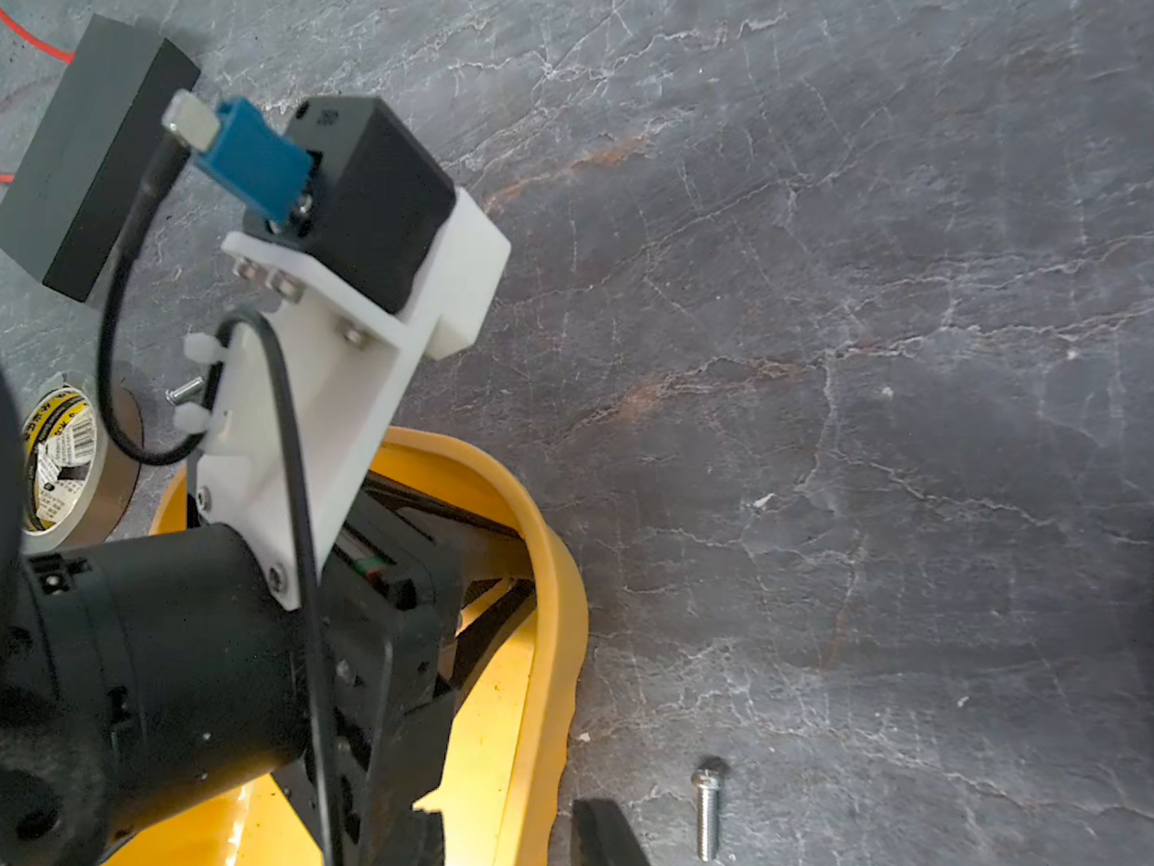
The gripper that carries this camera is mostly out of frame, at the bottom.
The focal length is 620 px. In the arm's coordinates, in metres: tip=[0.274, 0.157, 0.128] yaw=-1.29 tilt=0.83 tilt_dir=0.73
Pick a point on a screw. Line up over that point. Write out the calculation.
Screw: at (709, 777)
Where the gripper would land: (669, 769)
Gap right in the image ≈ 0.013 m
Gap up in the image ≈ -0.001 m
Image right, in the arm's axes = (cos(yaw), sin(yaw)) = (cos(-1.29), sin(-1.29)) = (0.277, -0.961)
Image up, in the arm's axes = (-sin(yaw), cos(yaw)) = (0.961, 0.277)
Move = gap right · image right + gap up · image up = 0.013 · (0.277, -0.961) + (-0.001) · (0.961, 0.277) = (0.003, -0.013) m
Goal = tip + move = (0.274, 0.157) + (0.003, -0.013) = (0.277, 0.144) m
Length of the move = √(0.003² + (-0.013)²) = 0.013 m
Lined up before the move (within 0.02 m)? 0.013 < 0.02, so yes
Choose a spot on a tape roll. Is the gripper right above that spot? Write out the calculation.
Tape roll: at (78, 471)
Where the gripper would land: (669, 769)
Gap right in the image ≈ -0.329 m
Gap up in the image ≈ 0.132 m
Image right, in the arm's axes = (cos(yaw), sin(yaw)) = (cos(-1.29), sin(-1.29)) = (0.277, -0.961)
Image up, in the arm's axes = (-sin(yaw), cos(yaw)) = (0.961, 0.277)
Move = gap right · image right + gap up · image up = -0.329 · (0.277, -0.961) + 0.132 · (0.961, 0.277) = (0.036, 0.353) m
Goal = tip + move = (0.274, 0.157) + (0.036, 0.353) = (0.310, 0.510) m
Length of the move = √(0.036² + 0.353²) = 0.355 m
Lined up (within 0.02 m)? 0.355 ≥ 0.02, so no
